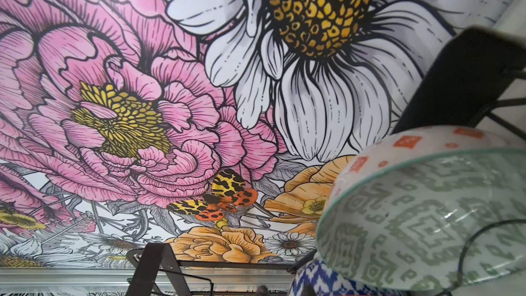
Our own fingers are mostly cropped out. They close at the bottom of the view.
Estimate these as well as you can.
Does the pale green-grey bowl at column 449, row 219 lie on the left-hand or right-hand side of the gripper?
Right, judging by the image.

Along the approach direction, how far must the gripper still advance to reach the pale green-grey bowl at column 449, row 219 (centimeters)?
5.7 cm from the fingertips.

